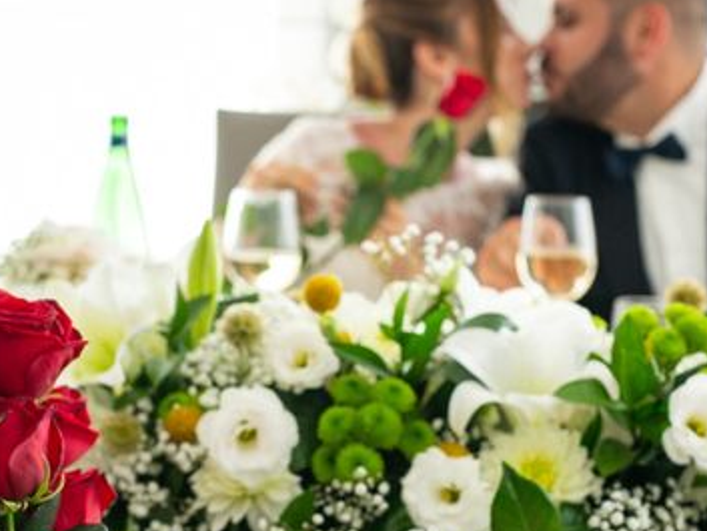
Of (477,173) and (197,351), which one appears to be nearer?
(197,351)

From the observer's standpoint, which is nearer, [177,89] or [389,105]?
[389,105]

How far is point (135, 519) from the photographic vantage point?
38.9 inches

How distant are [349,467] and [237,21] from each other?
2.96 m

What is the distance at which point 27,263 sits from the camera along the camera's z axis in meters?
1.14

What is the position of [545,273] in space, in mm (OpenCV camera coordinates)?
(181, 8, 1641)

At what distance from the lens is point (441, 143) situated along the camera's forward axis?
268cm

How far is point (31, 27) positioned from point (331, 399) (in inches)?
100

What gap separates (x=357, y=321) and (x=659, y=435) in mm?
198

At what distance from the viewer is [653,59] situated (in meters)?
2.95

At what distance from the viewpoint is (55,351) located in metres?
0.52

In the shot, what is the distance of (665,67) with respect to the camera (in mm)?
2934

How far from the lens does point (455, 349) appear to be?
37.4 inches

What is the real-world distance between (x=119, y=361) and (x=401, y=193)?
1543mm

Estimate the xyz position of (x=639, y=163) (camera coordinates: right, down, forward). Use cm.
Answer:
(46, -16, 282)

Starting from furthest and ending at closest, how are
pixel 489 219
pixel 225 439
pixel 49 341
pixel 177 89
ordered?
pixel 177 89
pixel 489 219
pixel 225 439
pixel 49 341

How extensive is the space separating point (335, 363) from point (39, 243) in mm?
276

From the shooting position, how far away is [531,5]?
4.10 meters

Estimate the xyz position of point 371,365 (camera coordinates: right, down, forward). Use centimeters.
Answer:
(1, 6, 98)

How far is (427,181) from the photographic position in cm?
253

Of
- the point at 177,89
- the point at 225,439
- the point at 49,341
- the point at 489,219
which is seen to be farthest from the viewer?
the point at 177,89

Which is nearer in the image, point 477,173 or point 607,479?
point 607,479

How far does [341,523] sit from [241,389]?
0.09 metres
